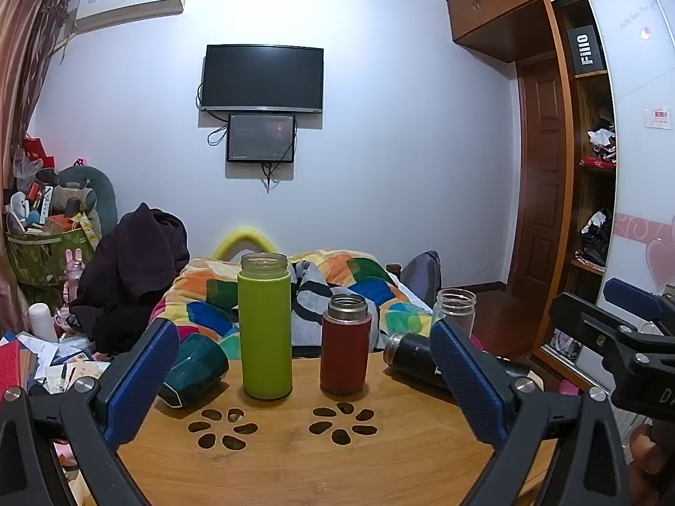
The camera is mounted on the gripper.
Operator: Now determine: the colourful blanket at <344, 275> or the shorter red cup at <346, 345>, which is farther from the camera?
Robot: the colourful blanket
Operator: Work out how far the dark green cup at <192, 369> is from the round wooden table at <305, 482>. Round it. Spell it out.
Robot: eighteen centimetres
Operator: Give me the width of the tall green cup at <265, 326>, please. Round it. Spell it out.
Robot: six centimetres
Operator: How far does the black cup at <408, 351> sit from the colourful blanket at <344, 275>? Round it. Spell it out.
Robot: sixty-eight centimetres
